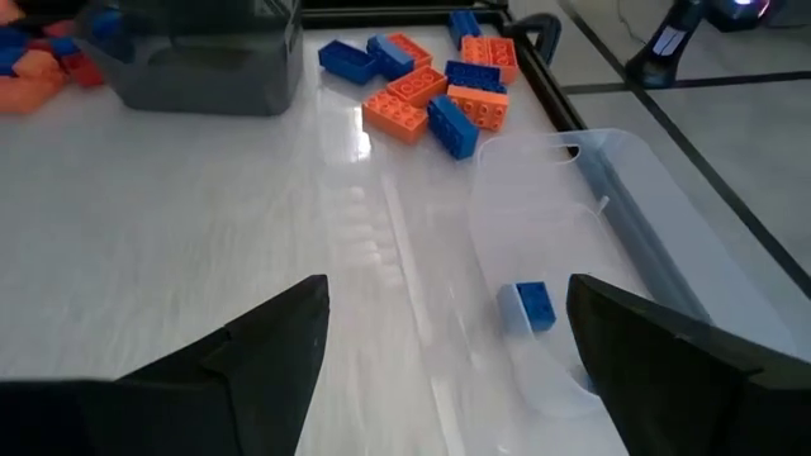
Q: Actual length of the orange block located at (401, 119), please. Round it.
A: 3 inches.
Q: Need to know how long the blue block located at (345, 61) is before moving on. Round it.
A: 3 inches.
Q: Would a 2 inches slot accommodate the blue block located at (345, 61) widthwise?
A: Yes.
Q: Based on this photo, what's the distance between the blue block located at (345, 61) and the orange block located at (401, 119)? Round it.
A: 4 inches.
